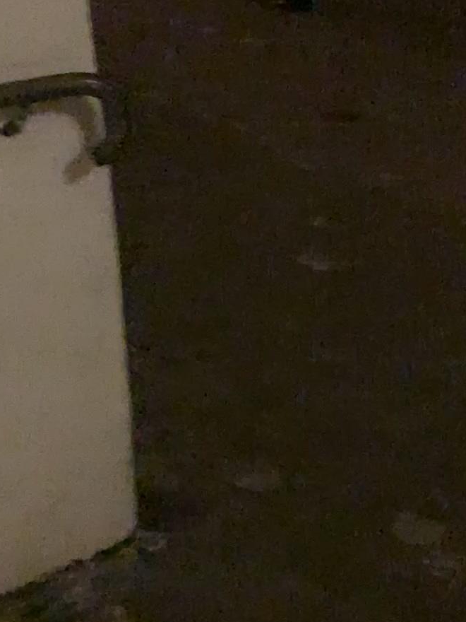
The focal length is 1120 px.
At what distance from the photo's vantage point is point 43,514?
1946mm

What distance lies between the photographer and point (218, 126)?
4.50 meters

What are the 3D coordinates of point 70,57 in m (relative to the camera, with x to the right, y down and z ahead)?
(-0.24, -0.37, 1.65)

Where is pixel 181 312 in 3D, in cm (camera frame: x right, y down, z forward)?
(-13, 0, 291)

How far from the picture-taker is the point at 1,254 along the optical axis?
5.69 ft

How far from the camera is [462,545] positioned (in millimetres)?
2025

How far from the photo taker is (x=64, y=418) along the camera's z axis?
6.22ft

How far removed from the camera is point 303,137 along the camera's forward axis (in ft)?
14.3

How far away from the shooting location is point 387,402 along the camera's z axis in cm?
249

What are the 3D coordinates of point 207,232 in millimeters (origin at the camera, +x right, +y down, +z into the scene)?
(-77, -239, 3438)

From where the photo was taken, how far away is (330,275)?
3.15 m

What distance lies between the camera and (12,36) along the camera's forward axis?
161cm
